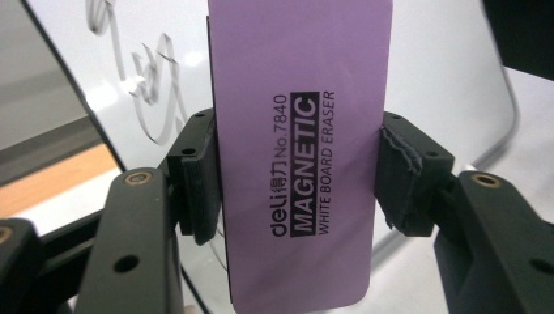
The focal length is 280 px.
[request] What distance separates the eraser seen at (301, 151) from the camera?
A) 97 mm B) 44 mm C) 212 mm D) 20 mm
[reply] A) 97 mm
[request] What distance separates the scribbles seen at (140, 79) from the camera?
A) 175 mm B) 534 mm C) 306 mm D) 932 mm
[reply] A) 175 mm
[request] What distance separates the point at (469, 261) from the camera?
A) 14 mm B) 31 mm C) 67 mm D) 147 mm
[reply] C) 67 mm
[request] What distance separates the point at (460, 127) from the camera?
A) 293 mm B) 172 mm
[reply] A) 293 mm
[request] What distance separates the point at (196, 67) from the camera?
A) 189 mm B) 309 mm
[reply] A) 189 mm
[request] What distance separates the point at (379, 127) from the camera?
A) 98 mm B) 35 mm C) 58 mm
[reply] A) 98 mm
